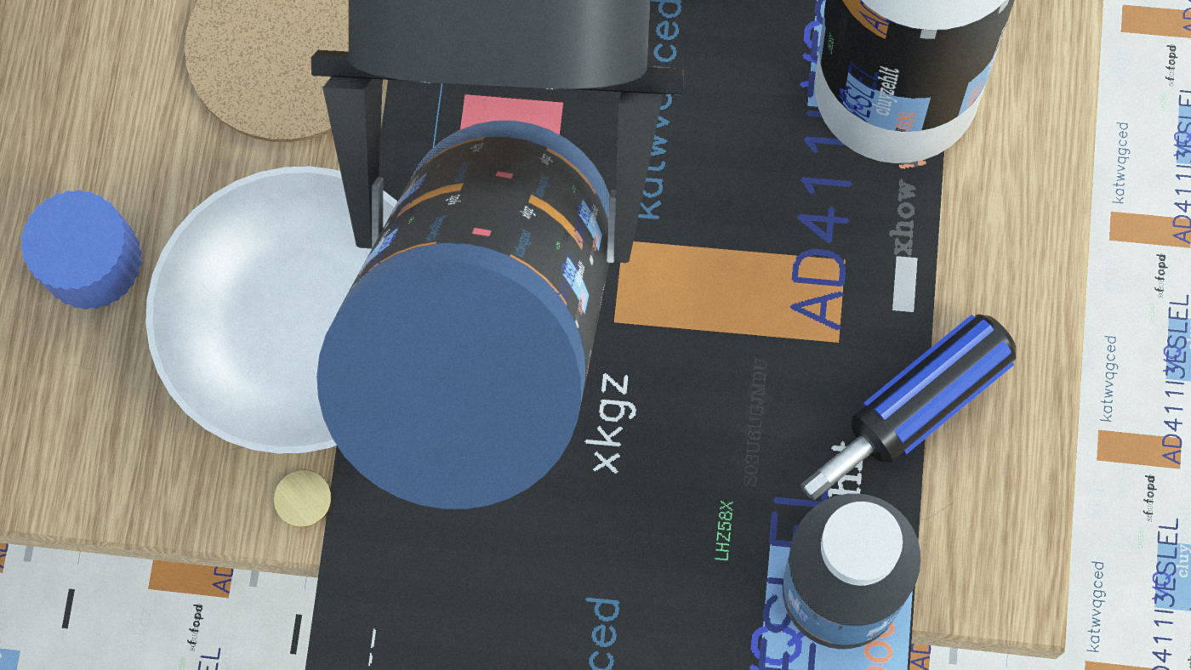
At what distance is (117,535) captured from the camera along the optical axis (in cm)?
95.0

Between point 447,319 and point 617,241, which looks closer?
point 447,319

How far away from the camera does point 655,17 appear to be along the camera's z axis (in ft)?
3.294

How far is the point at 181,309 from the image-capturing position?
3.144 feet

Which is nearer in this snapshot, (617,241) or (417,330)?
(417,330)

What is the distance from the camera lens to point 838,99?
94.5cm

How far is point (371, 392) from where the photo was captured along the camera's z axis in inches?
21.37

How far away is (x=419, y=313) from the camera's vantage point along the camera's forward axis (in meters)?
0.535

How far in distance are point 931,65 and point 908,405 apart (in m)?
0.148

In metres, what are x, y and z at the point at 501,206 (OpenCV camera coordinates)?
(-0.025, -0.035, 0.578)

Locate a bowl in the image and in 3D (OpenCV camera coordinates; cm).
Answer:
(255, 305), at (-15.3, -1.3, 97.1)

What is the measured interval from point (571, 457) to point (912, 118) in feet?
0.687

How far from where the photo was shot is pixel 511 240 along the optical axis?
21.85 inches

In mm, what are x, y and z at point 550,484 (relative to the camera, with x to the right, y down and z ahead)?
(-20, 66, 947)

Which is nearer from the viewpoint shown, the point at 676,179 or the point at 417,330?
the point at 417,330

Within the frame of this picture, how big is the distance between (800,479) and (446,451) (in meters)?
0.417

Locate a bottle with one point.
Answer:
[850,570]

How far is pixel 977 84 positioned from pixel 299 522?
0.350 m

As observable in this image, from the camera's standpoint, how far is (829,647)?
922 millimetres
